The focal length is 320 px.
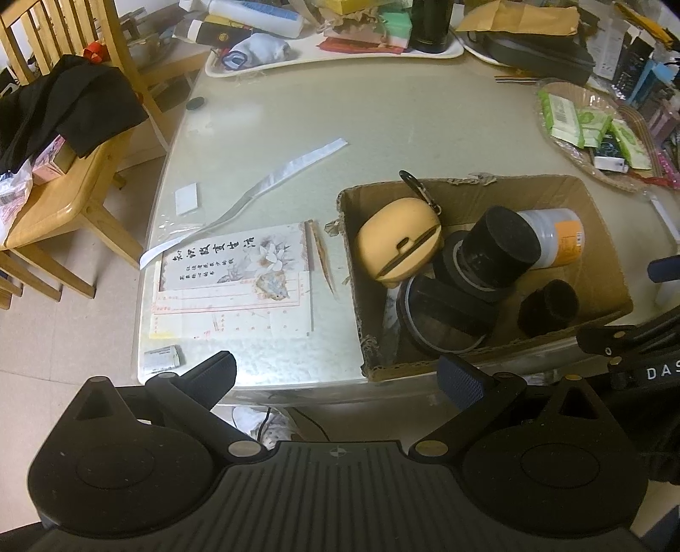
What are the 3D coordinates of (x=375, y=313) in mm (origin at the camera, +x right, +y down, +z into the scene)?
(27, 22, 230)

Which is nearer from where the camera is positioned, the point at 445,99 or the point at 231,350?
the point at 231,350

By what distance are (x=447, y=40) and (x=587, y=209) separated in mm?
403

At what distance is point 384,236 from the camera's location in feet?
0.702

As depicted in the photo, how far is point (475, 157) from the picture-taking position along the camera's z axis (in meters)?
0.322

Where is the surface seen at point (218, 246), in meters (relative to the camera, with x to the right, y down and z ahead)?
(-0.118, -0.036, 0.295)

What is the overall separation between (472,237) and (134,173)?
1.159 metres

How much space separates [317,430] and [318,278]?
424 millimetres

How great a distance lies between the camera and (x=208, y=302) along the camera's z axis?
0.903 feet

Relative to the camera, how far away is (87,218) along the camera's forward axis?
1.362ft

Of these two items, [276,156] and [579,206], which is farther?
[276,156]

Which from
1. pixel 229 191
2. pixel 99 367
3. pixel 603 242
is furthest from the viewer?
pixel 99 367

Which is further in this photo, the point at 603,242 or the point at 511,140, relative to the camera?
the point at 511,140

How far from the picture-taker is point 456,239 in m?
0.253

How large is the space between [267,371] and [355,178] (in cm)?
20.7

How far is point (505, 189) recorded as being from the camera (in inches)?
9.30

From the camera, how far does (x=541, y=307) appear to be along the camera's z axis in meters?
0.212

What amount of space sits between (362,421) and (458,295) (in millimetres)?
461

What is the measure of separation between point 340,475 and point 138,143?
1160 millimetres

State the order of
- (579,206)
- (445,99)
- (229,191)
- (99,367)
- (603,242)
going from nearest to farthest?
1. (603,242)
2. (579,206)
3. (229,191)
4. (445,99)
5. (99,367)

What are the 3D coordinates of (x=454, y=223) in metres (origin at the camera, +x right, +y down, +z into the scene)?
(0.110, -0.056, 0.283)

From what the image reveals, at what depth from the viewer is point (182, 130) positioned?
0.367 m

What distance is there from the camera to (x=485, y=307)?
0.219m
